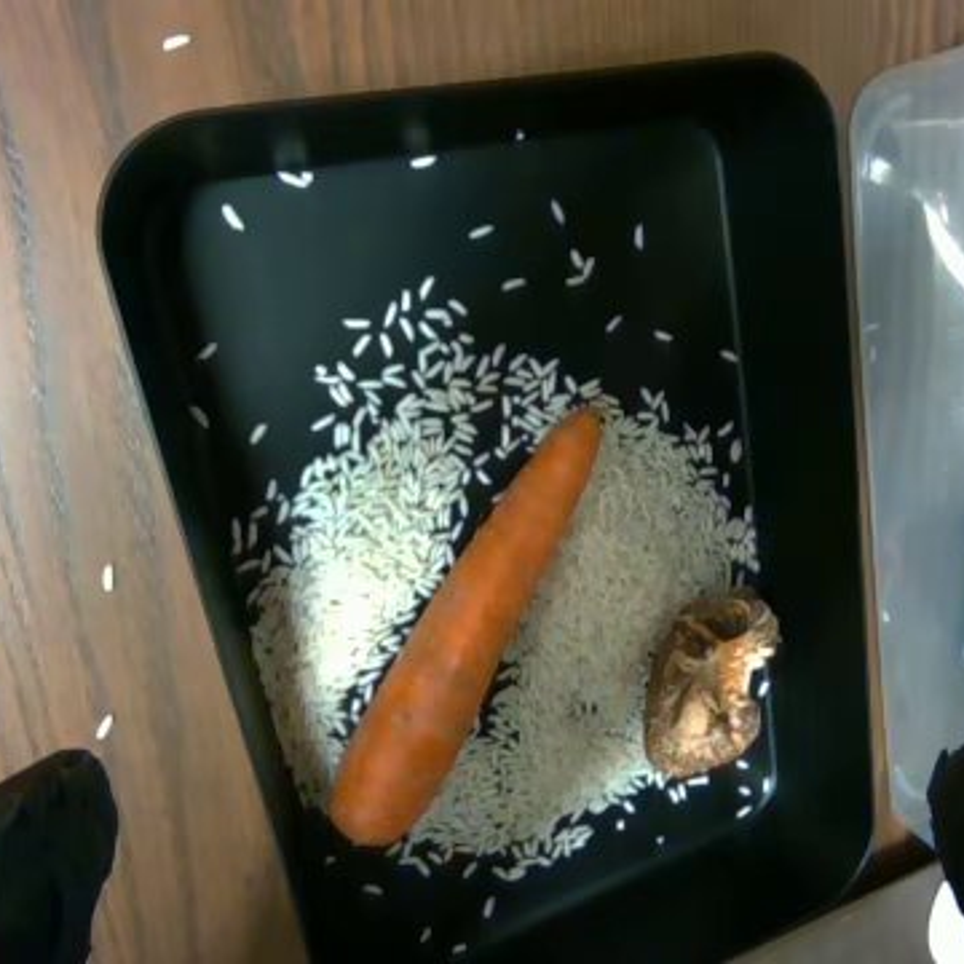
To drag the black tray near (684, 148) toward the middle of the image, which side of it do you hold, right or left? Left.
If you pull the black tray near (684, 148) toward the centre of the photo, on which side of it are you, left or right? Left.
